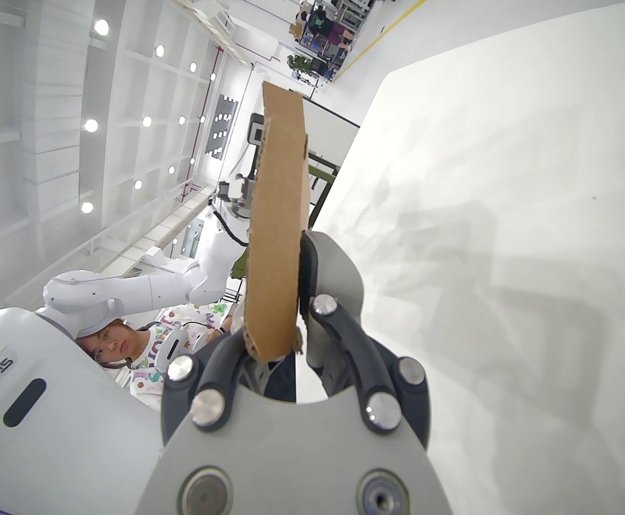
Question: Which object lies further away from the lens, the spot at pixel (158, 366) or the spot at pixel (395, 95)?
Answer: The spot at pixel (158, 366)

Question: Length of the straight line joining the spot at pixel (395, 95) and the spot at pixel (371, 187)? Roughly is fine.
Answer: 188 mm

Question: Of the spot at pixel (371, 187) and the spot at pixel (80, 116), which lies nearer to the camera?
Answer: The spot at pixel (371, 187)

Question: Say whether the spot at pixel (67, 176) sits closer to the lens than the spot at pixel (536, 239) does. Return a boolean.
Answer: False

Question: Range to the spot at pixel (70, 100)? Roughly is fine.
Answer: 3184 mm

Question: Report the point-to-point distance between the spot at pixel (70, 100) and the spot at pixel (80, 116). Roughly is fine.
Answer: 328 mm

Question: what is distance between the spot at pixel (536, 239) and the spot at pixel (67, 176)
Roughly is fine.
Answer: 5603 mm

